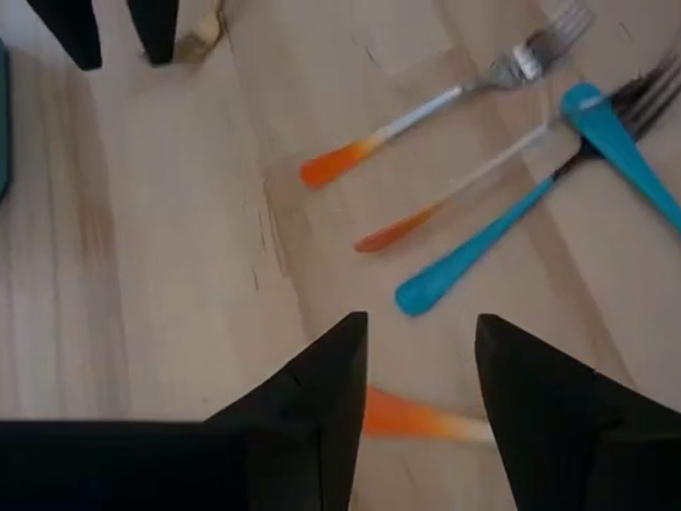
Is the orange-handled fork at pixel <518, 68> less than 0.1 m away from the gripper tips or not?
a) Yes b) No
-> b
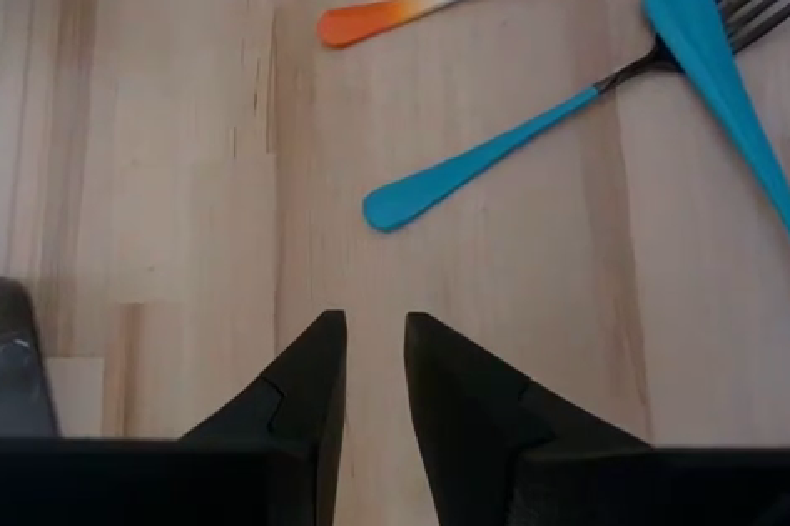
Is the slim fork at pixel <755, 12> less than 0.078 m away from the gripper tips or not?
a) Yes b) No
-> b
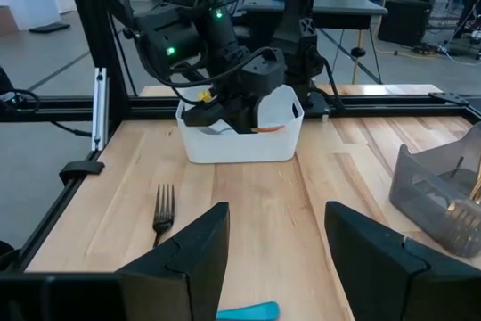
Is the blue handle less than 0.4 m away from the gripper tips or not?
a) No b) Yes
-> b
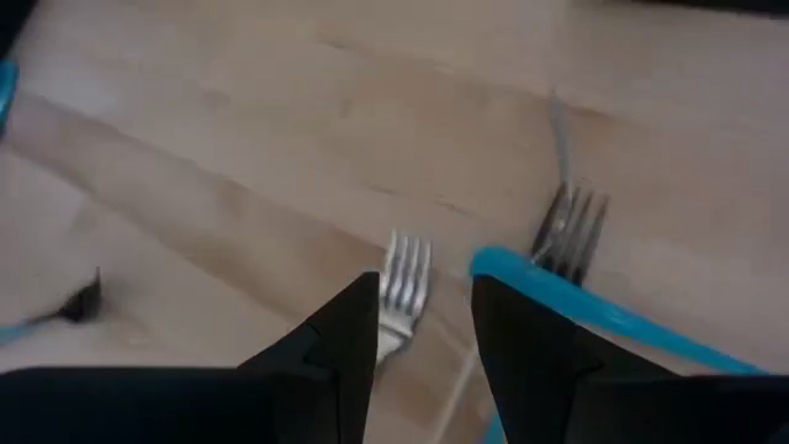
Is the silver fork at pixel <403, 289> less than 0.03 m away from the gripper tips or not?
a) No b) Yes
-> a
